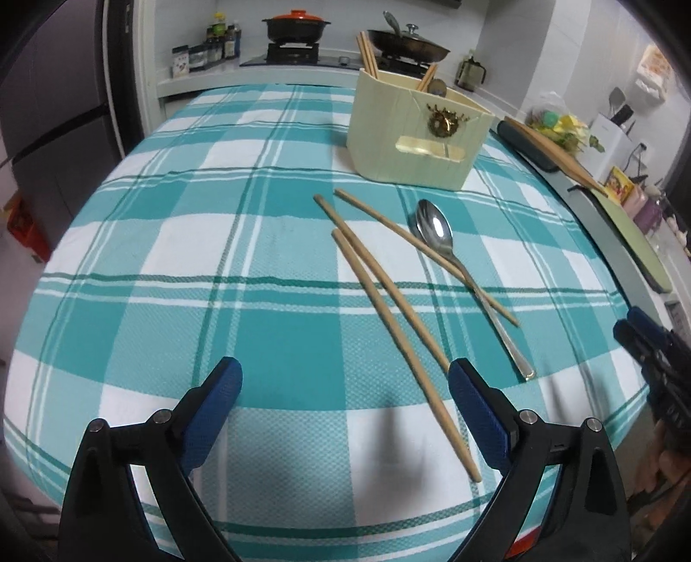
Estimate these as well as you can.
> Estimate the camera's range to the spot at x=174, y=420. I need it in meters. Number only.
0.064
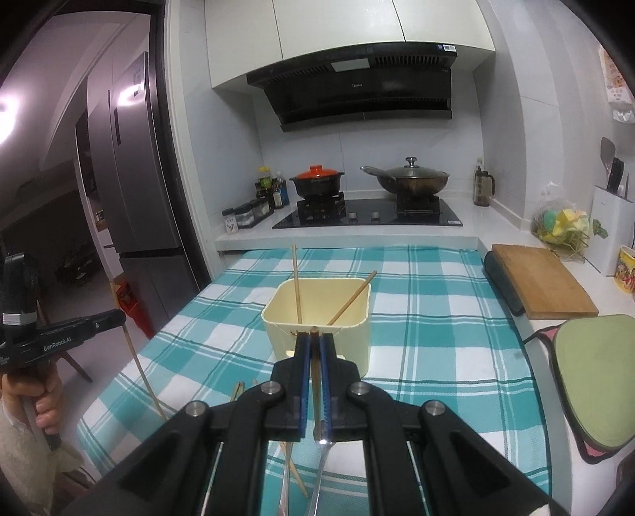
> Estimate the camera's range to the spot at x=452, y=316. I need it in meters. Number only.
0.451
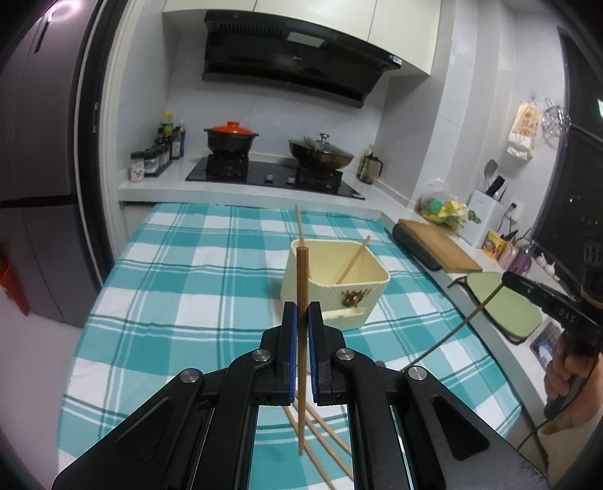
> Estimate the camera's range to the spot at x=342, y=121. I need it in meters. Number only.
1.201
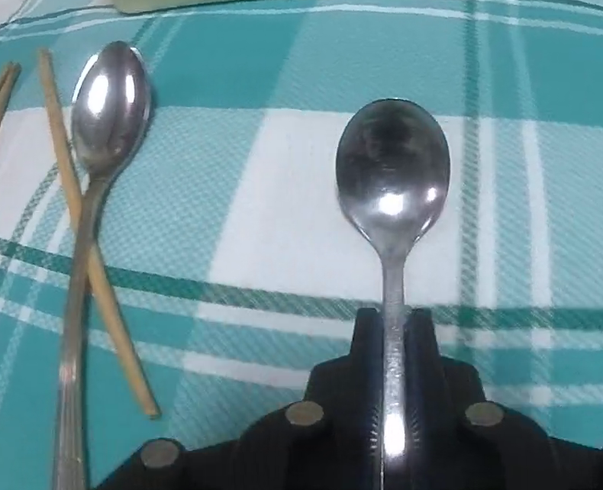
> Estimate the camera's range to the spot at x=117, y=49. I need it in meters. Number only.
0.183
